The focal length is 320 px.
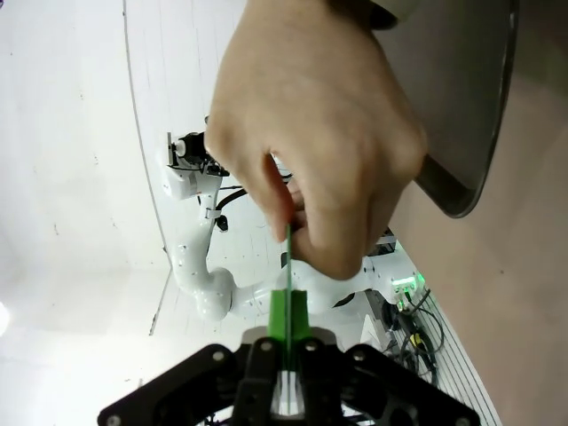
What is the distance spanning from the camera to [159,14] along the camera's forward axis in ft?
7.497

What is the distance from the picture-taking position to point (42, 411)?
6.579 feet

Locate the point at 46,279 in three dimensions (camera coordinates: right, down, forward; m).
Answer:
(-3.338, 0.812, 3.545)

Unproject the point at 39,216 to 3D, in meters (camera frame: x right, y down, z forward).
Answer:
(-3.128, -0.056, 3.223)

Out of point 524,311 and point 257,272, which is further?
point 257,272

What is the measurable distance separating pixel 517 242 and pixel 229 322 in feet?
10.185

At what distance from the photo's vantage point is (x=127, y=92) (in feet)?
8.635

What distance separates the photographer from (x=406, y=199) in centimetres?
74.1

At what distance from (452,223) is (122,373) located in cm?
311.6

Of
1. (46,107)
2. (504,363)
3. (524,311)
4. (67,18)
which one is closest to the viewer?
(524,311)

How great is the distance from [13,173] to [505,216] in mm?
4468

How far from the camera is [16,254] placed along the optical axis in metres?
3.480

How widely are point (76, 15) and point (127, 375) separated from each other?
3524 mm

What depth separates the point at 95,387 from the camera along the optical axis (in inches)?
93.36

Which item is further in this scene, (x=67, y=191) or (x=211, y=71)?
(x=67, y=191)

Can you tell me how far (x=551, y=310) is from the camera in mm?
291

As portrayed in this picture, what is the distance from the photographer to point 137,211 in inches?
132.15

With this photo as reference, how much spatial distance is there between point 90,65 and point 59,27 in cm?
61.3

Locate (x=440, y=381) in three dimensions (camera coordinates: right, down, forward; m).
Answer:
(0.473, 0.482, 0.794)

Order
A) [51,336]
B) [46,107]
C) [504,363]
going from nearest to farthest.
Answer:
[504,363]
[46,107]
[51,336]

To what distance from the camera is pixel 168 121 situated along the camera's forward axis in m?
2.839

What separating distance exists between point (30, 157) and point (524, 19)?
13.686ft

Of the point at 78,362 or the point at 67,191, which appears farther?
the point at 67,191
